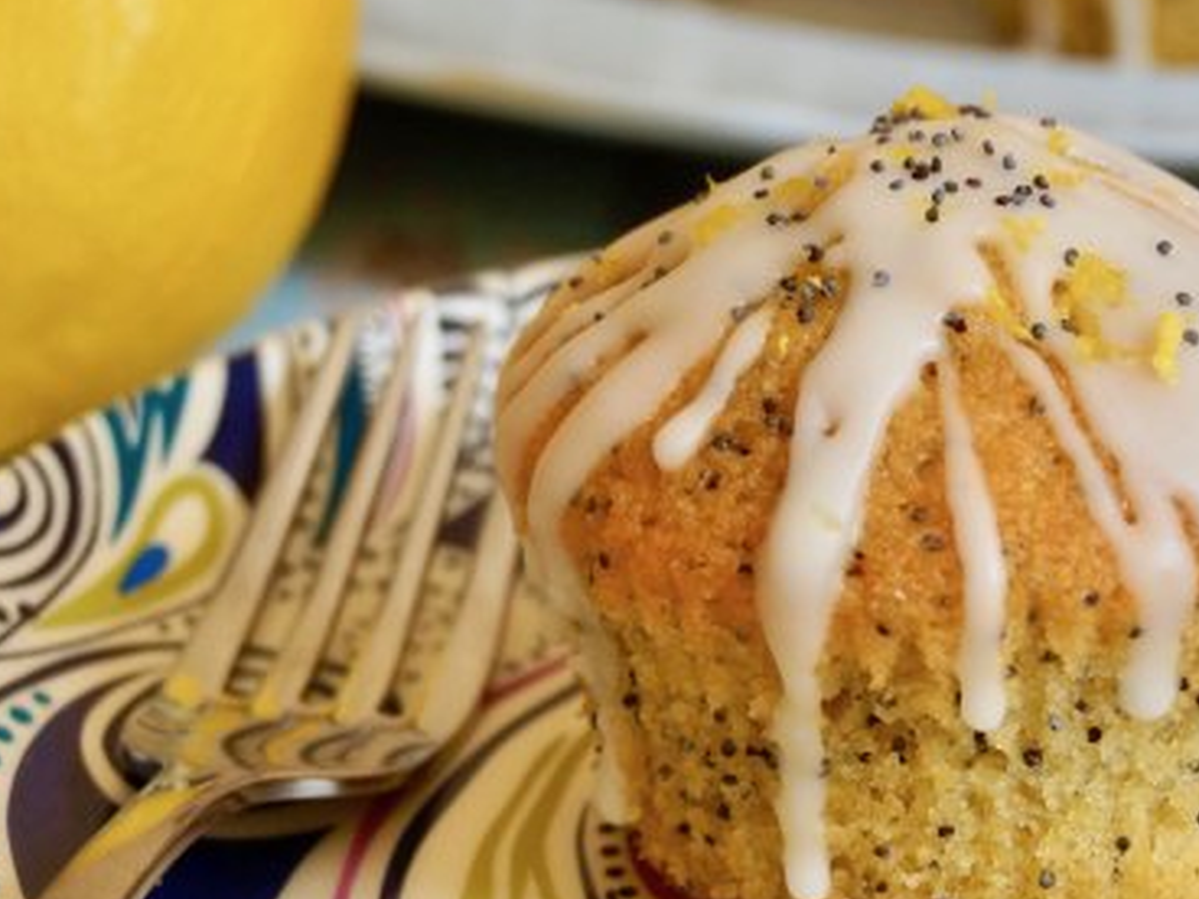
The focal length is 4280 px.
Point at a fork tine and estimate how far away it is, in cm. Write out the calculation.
Location: (343, 535)
Edges: (272, 714), (425, 311)
Apparent span = sqrt((425 - 272)^2 + (714 - 311)^2) = 431 px
Real span ≈ 3.6 cm
Distance from the camera = focal length * real span / apparent span = 4280 * 3.6 / 431 = 35.7 cm
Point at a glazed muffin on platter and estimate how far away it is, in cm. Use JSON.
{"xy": [959, 535], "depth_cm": 30.5}
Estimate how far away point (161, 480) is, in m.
0.367
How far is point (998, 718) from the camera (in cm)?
30.8
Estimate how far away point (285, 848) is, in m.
0.328
